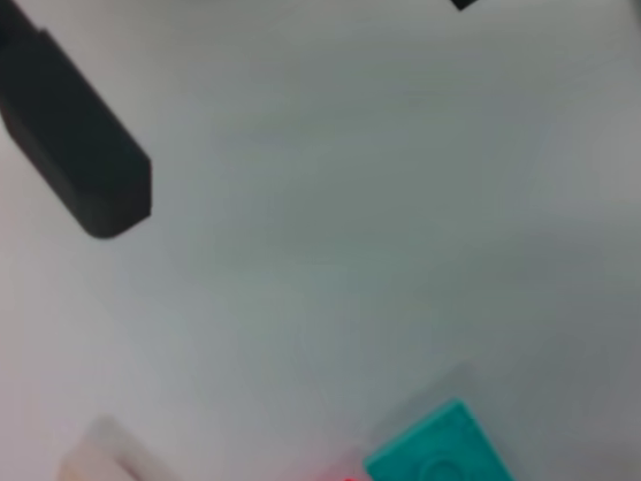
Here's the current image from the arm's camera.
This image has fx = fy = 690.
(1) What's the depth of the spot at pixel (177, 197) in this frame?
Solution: 22.7cm
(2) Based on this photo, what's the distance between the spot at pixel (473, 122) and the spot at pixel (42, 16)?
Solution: 15.7cm
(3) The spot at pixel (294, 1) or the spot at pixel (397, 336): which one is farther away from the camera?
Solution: The spot at pixel (294, 1)
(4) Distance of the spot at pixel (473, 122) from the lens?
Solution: 23.5cm
